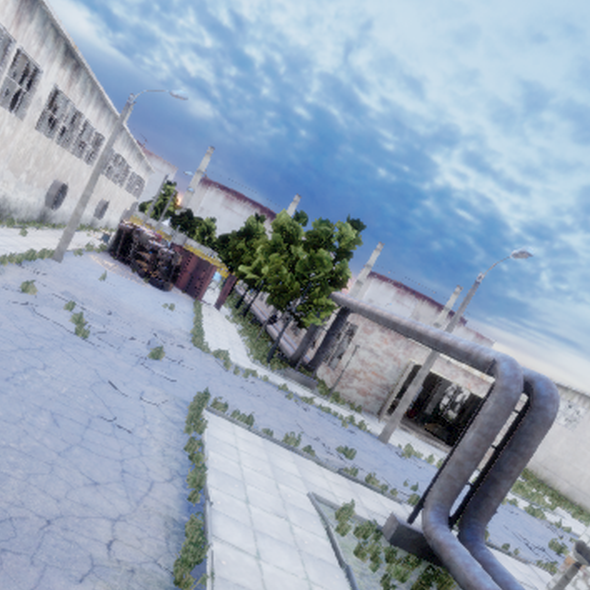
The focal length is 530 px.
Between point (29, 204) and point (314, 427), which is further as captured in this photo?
point (29, 204)

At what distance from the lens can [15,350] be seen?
11.9 m

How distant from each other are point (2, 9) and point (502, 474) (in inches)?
903

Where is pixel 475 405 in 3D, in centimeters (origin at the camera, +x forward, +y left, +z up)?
(3980, -1281, -822)

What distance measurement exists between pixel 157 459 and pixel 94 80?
29.8m

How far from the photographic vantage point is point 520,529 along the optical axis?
23.1m

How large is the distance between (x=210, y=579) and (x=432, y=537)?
20.9ft

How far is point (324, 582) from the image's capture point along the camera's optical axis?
928cm

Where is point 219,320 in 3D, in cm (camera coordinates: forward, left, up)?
(3752, 554, -195)

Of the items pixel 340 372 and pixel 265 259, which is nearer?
pixel 340 372

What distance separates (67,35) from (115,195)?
35.3 metres

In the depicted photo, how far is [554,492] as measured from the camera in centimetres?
3969

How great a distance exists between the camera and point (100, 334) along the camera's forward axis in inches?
681

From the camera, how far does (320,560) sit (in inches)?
395

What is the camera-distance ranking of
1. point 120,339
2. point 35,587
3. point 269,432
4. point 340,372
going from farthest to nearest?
point 340,372 → point 120,339 → point 269,432 → point 35,587

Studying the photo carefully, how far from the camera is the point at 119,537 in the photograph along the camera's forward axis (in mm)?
7217

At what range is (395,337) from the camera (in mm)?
32318

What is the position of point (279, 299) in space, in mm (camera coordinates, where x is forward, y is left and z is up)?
(29700, 1023, -350)

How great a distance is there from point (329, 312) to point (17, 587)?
942 inches

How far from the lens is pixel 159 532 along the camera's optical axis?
7.90 metres

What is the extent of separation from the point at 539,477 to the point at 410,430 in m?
17.9

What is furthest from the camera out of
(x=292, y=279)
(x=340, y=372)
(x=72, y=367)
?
(x=340, y=372)
